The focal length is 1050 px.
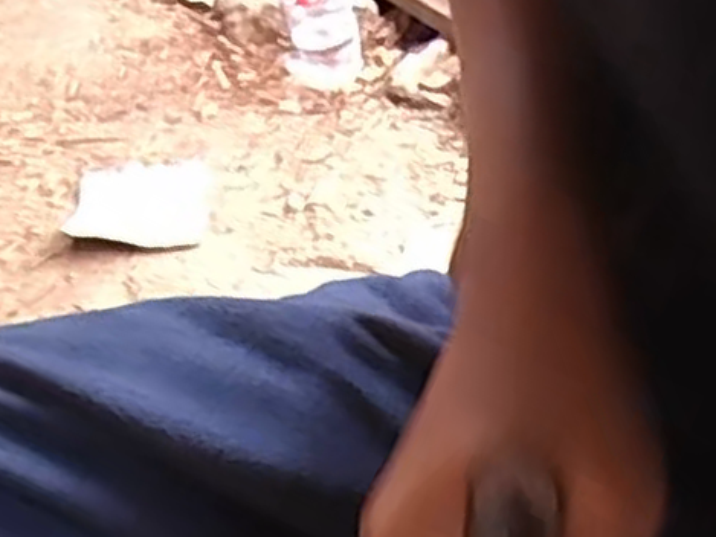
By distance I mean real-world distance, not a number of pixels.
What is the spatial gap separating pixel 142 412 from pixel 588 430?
14.6 cm

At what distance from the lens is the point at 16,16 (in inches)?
49.91

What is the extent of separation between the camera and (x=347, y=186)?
3.024ft

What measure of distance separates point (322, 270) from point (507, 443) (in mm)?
612

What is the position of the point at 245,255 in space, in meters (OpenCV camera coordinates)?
(-0.088, -0.011, 0.875)

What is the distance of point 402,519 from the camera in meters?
0.243

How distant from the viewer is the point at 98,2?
125.3cm

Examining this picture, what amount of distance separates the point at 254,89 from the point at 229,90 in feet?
0.084

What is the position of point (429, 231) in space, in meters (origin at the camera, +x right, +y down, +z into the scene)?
(0.062, -0.031, 0.866)

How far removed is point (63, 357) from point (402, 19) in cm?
85.6

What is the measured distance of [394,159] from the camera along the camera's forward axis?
3.081ft

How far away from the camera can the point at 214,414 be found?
32.2 centimetres

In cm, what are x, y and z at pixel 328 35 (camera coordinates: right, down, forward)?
(-2.4, -22.9, 104.7)

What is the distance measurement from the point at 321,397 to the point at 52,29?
3.292 ft

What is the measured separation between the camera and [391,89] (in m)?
1.004

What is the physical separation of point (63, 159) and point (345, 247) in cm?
32.3

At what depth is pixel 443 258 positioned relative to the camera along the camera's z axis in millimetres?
845

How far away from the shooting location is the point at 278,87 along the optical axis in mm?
1071
